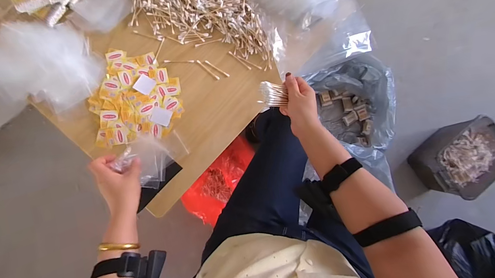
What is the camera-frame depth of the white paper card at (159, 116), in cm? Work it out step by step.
Edge pixels: (151, 113), (170, 119)
Real size across the line of sight ≈ 5.0 cm
Size in pixels = √((170 - 151)² + (119 - 113)²) = 20 px
Focal length ≈ 230 px
Depth = focal length × real size / size in pixels = 230 × 5.0 / 20 = 57.5 cm
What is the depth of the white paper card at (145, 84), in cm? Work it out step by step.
Edge pixels: (136, 80), (152, 89)
Real size across the line of sight ≈ 4.4 cm
Size in pixels = √((152 - 136)² + (89 - 80)²) = 18 px
Depth = focal length × real size / size in pixels = 230 × 4.4 / 18 = 56.2 cm
